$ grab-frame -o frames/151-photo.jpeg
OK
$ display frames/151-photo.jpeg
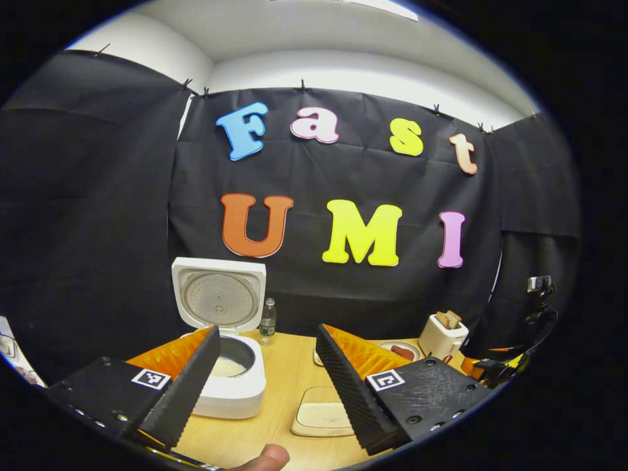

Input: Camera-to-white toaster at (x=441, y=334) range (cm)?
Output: 53.0 cm
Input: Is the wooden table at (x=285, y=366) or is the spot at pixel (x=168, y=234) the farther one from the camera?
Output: the spot at pixel (x=168, y=234)
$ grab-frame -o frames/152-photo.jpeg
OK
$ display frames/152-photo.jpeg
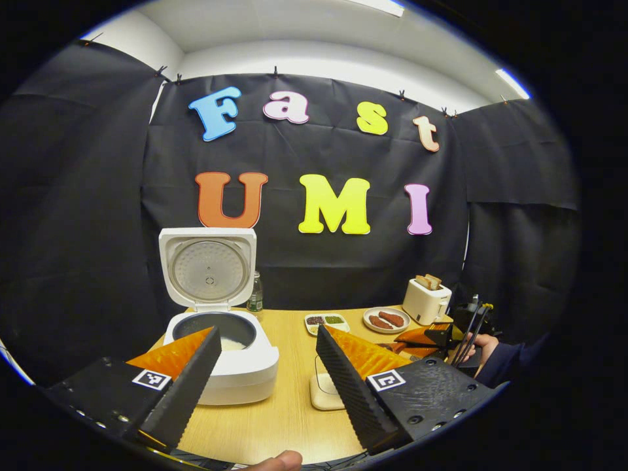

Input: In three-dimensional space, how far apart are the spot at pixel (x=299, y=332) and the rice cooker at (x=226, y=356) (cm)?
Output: 38.0 cm
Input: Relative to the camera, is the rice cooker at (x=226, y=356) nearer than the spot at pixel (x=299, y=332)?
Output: yes
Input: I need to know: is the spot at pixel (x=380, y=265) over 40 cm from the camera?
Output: yes
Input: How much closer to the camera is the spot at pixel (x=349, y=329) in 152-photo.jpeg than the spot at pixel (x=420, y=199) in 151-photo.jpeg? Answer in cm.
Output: 18.9 cm
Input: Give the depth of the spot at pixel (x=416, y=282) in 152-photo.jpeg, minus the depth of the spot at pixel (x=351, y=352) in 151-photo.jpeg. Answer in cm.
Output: 64.5 cm
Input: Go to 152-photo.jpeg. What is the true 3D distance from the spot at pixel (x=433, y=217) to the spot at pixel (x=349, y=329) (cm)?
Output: 73.0 cm
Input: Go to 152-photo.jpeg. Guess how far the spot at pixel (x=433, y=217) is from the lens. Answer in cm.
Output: 93.7 cm
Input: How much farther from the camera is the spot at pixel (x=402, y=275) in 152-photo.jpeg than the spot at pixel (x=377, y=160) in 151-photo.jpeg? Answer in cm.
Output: 15.0 cm
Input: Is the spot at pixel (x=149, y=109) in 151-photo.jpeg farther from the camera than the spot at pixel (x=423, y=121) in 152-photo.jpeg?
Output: no
